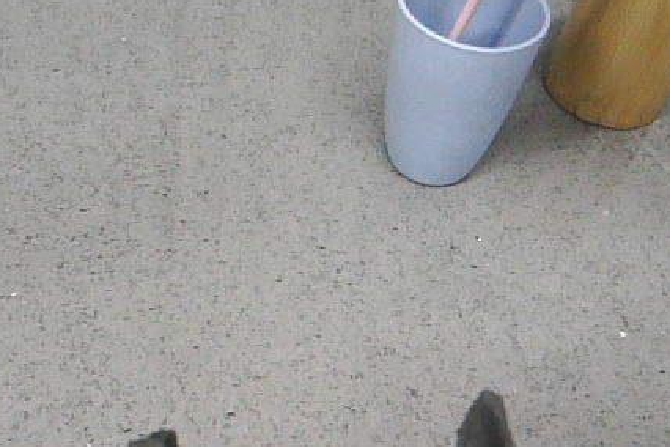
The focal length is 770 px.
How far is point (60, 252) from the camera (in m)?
0.403
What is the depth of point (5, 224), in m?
0.410
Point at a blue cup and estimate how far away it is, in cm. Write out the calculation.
Position in the image: (452, 90)
Edge pixels: (389, 68), (522, 85)
Size in pixels = sqrt((522 - 389)^2 + (85 - 68)^2) = 134 px
Actual size ≈ 6.9 cm
Distance from the camera = focal length * actual size / size in pixels = 770 * 6.9 / 134 = 39.6 cm
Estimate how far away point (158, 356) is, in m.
0.374
